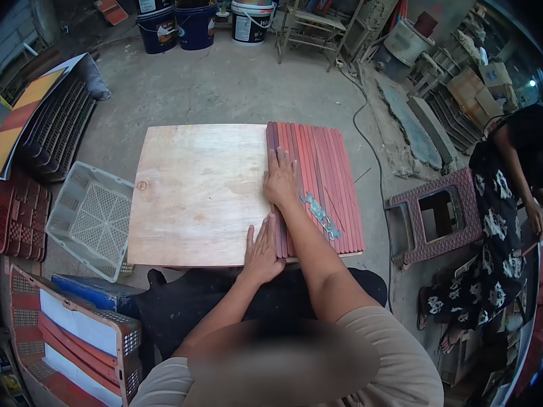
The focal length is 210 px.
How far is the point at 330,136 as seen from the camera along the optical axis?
1.932 feet

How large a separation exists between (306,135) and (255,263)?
0.379m

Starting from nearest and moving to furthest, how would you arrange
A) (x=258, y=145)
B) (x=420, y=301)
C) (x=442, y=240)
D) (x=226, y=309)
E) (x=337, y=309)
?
(x=337, y=309) → (x=226, y=309) → (x=258, y=145) → (x=442, y=240) → (x=420, y=301)

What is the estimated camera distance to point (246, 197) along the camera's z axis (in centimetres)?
51.3

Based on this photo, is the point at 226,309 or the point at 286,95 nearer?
the point at 226,309

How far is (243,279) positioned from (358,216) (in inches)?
13.08

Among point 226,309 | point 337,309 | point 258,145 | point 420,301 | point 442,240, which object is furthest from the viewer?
point 420,301

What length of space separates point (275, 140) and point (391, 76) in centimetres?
156.6

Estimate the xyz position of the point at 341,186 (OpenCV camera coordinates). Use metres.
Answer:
(0.187, -0.047, 0.537)

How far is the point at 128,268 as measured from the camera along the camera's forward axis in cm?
63.4

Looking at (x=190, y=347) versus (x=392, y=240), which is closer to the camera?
(x=190, y=347)

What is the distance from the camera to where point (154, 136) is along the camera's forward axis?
519 mm

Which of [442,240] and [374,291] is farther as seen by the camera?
[442,240]

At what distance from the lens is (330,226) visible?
0.490 metres

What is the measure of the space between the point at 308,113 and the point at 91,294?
124.6 centimetres

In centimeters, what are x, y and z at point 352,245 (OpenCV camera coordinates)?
(20.3, 10.3, 48.6)

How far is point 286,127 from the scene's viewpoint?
569 mm

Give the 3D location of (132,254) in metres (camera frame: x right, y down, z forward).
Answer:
(-0.327, 0.120, 0.403)

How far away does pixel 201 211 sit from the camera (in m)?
0.482

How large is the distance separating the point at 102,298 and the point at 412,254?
46.29 inches

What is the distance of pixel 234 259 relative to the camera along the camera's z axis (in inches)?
17.90

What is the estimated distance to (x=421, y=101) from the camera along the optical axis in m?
1.223

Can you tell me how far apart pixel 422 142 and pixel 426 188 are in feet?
2.234
